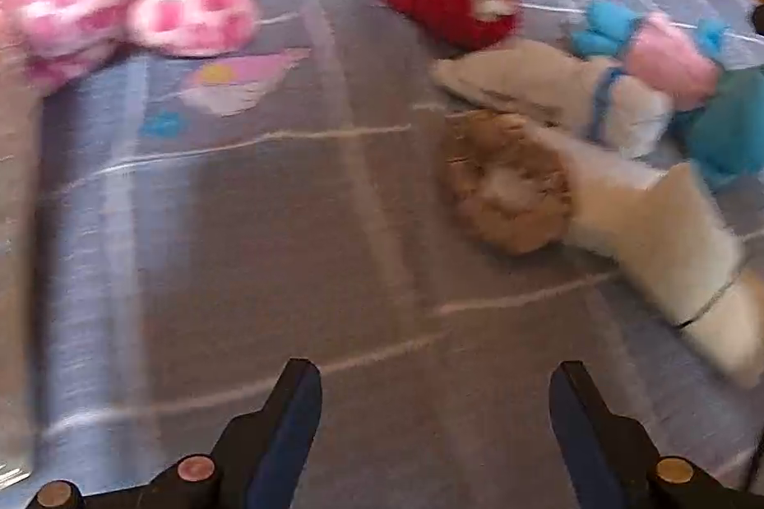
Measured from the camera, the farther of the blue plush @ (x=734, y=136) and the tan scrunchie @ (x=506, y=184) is the blue plush.
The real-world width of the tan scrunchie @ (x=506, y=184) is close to 5.0 cm.
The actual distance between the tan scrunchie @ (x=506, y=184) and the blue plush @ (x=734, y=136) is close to 15.4 cm.
